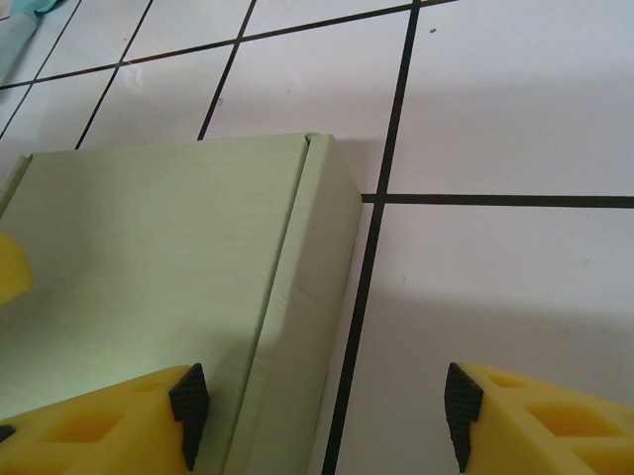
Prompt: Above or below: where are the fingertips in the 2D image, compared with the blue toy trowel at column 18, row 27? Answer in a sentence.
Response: The fingertips appear below the blue toy trowel at column 18, row 27 in the 2D image.

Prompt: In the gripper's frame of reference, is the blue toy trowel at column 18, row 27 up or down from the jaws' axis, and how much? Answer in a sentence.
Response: The gripper's vertical error to the blue toy trowel at column 18, row 27, expressed in its own frame, is 88 mm up.

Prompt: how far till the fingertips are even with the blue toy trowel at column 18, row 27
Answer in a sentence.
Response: The blue toy trowel at column 18, row 27 lies ahead of the gripper tips, along the gripper axis, by 310 mm.

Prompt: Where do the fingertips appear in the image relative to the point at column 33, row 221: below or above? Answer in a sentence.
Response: In the image, the fingertips are below the point at column 33, row 221.

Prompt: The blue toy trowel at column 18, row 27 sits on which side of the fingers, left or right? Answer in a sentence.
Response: Relative to the end effector, the blue toy trowel at column 18, row 27 falls on the left.

